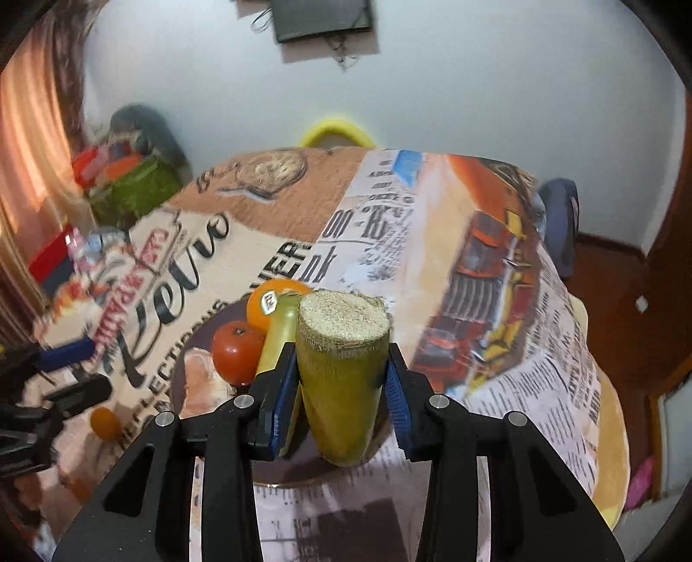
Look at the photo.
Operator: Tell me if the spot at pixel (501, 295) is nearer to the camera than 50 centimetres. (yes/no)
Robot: Yes
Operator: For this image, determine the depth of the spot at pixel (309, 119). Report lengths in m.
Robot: 1.041
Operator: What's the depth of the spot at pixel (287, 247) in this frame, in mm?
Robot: 347
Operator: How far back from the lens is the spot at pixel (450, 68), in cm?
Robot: 73.6
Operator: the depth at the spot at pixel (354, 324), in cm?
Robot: 9.9
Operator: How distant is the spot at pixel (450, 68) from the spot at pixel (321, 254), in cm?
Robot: 104.4
